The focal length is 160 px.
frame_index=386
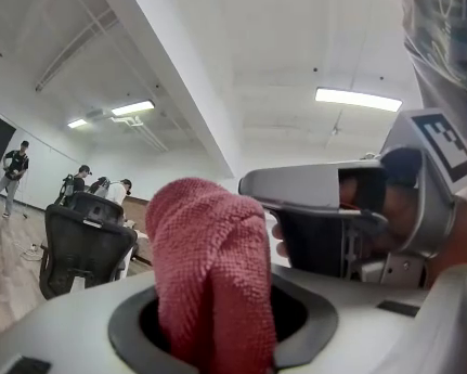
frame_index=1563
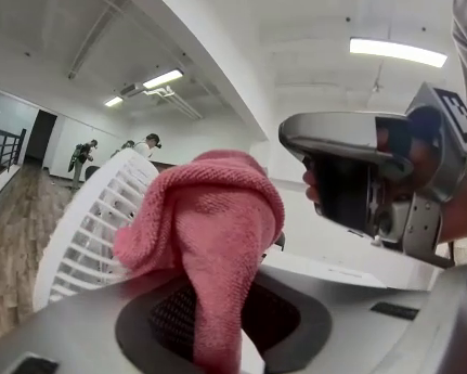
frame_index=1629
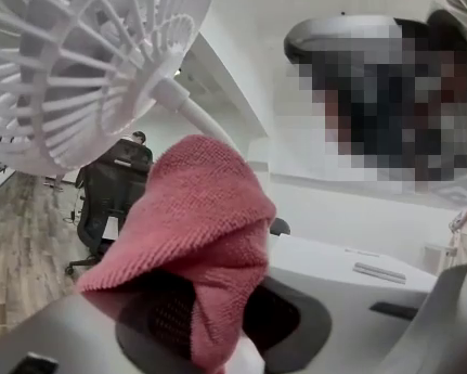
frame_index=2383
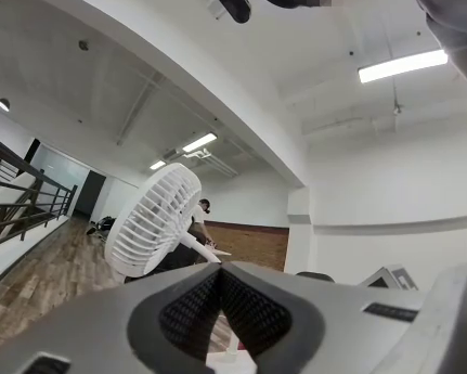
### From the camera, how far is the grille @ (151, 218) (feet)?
about 0.4 feet

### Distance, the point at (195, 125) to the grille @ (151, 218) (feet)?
about 12.6 feet

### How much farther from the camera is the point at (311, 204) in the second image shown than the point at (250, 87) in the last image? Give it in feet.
2.8 feet

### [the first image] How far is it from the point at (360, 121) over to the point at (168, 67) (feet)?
about 10.0 feet

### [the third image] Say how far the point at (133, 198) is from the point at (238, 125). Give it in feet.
about 9.5 feet

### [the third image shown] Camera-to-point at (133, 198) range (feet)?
about 2.9 feet

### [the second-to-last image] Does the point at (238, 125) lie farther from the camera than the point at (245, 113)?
yes

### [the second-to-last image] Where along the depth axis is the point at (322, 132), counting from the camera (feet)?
about 8.4 feet

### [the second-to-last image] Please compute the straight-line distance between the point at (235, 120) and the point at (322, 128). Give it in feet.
about 5.8 feet

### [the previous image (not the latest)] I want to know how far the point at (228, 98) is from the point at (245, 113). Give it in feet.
about 4.8 feet

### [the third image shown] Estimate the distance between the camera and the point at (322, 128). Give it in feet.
about 8.4 feet

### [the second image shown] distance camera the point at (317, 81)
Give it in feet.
about 7.7 feet

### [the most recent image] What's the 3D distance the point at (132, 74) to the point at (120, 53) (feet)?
about 1.5 feet

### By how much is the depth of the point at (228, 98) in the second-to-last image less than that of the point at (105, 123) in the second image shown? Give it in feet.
3.2 feet

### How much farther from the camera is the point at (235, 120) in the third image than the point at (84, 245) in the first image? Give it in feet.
9.0 feet

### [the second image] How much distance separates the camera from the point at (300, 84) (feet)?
about 8.0 feet

